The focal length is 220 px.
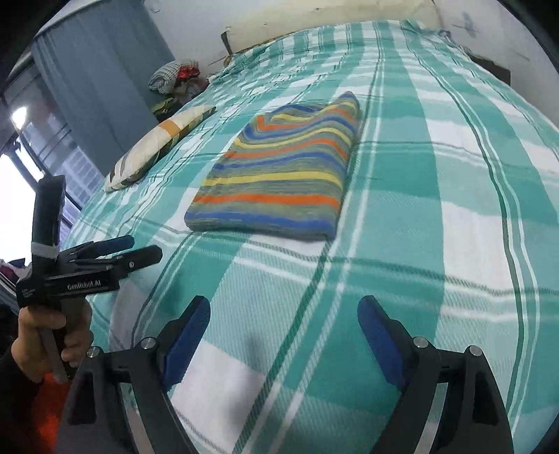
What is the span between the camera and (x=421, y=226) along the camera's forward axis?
14.8cm

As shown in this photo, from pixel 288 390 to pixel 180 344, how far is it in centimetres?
8.5

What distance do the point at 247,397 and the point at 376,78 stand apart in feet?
2.085

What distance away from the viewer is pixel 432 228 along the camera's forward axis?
0.143 m

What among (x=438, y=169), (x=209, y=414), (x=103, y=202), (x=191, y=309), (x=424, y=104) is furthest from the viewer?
(x=103, y=202)

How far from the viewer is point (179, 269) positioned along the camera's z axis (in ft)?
0.712

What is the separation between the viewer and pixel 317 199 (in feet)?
0.607

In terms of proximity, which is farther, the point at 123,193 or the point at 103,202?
the point at 103,202

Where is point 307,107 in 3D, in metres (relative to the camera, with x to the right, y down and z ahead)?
(0.045, -0.233, 0.329)

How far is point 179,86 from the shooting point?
1633 mm

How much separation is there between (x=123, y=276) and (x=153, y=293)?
0.081m

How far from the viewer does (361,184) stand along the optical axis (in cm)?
19.6

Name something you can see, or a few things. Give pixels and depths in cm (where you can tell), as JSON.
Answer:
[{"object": "sweater", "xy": [280, 174], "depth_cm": 22.3}, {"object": "grey curtain", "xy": [94, 77]}]

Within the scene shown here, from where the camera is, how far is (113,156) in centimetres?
140.3

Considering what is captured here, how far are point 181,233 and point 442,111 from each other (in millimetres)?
432

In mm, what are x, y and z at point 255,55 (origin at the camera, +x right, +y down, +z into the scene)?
(-181, -1266, 1067)

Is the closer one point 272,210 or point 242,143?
point 272,210

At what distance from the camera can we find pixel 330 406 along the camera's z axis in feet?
0.330
